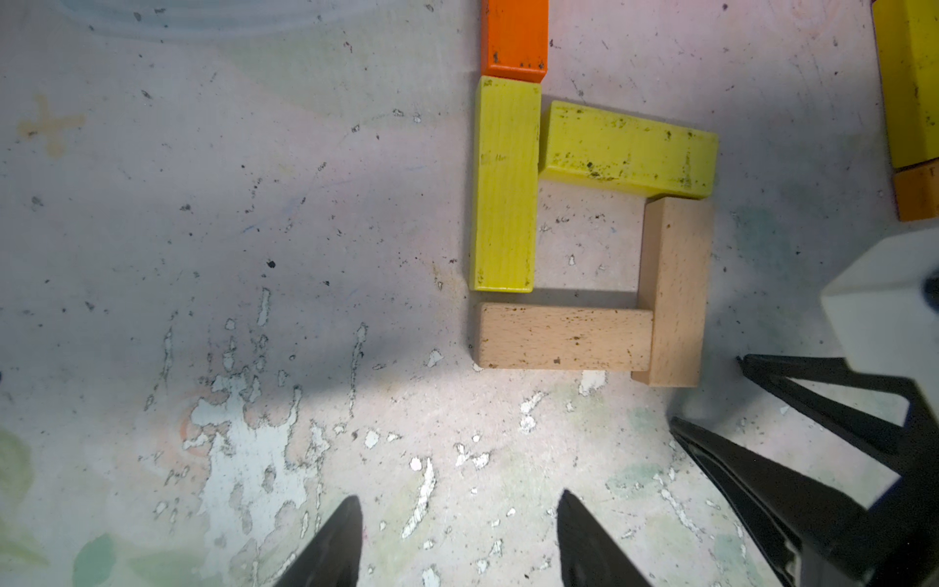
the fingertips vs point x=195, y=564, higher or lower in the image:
Higher.
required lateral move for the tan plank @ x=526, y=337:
Right.
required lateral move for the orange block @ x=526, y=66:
Right.
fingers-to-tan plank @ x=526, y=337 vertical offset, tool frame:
7 mm up.
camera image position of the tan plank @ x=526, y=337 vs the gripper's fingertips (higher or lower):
Higher.
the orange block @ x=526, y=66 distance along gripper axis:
115 mm.
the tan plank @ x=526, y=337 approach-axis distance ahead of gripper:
72 mm.
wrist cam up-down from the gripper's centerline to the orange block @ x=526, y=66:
113 mm up.
